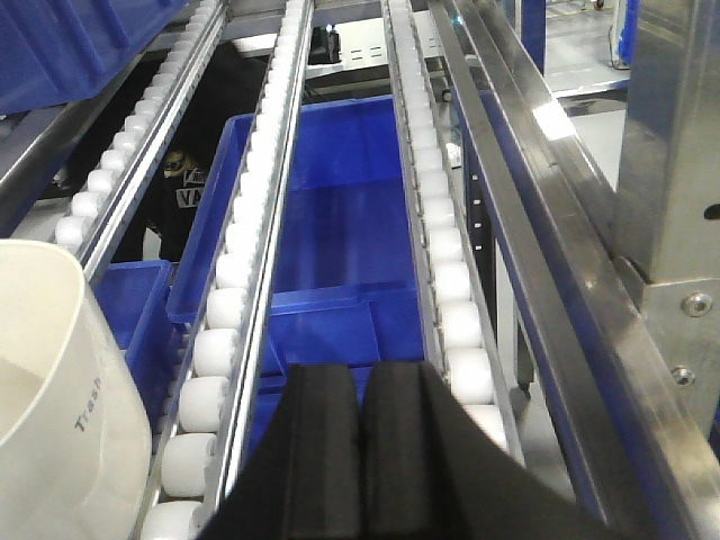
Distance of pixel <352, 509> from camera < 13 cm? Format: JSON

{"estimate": true}

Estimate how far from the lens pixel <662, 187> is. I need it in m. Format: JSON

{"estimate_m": 0.254}

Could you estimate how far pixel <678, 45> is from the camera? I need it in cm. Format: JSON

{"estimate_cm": 22.6}

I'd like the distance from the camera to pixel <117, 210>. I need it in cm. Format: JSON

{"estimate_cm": 49.0}

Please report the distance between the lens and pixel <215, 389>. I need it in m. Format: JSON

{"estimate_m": 0.306}

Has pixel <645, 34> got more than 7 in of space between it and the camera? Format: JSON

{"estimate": true}

